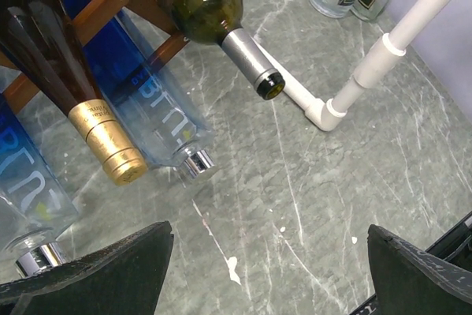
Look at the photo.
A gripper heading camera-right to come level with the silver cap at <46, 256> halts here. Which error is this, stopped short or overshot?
overshot
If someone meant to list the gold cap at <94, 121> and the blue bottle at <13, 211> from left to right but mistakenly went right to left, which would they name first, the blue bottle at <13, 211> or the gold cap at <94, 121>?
the gold cap
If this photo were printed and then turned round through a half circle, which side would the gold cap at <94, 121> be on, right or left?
right
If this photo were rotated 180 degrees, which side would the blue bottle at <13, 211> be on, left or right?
right
